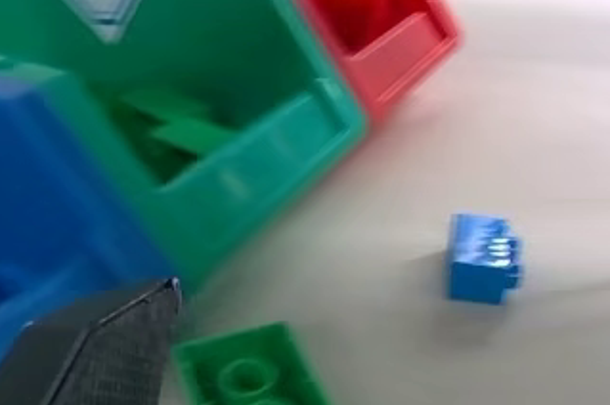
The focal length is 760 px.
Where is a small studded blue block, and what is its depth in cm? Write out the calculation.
Pixel: (484, 249)
Opposite edges: (448, 255), (519, 263)
Span in pixels = sqrt((519 - 448)^2 + (263 - 255)^2) = 71 px
Actual span ≈ 2.2 cm
Depth = focal length * actual span / span in pixels = 760 * 2.2 / 71 = 23.5 cm
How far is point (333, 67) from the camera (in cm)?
28.1
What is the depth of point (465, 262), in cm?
24.1
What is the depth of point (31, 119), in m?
0.179
